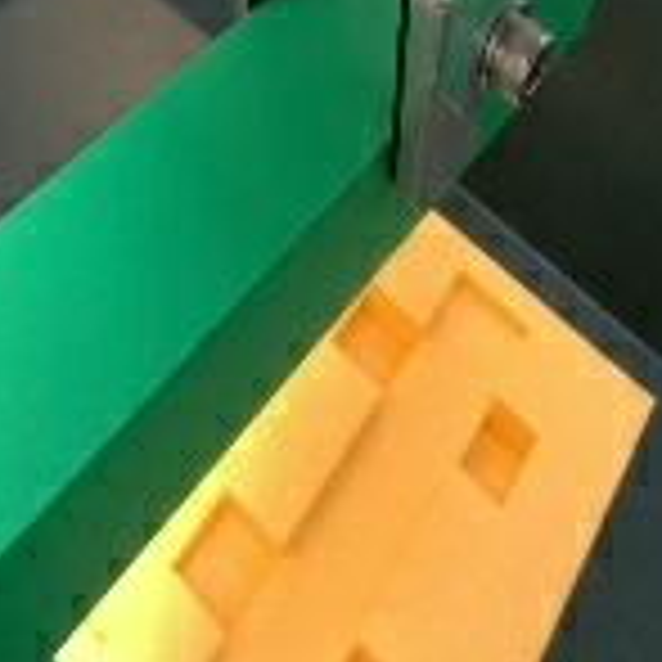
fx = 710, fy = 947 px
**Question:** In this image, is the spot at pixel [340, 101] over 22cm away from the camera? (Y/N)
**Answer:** N

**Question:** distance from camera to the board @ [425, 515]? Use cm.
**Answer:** 31.2

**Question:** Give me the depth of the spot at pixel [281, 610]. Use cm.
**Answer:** 29.4

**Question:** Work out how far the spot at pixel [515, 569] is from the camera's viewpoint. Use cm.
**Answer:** 29.7

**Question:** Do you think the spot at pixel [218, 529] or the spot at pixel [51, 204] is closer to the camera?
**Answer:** spot at pixel [51, 204]

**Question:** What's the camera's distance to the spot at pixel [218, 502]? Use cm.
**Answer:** 30.8

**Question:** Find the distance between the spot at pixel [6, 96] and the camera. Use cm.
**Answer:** 44.1

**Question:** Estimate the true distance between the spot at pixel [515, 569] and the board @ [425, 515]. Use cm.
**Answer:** 4.0

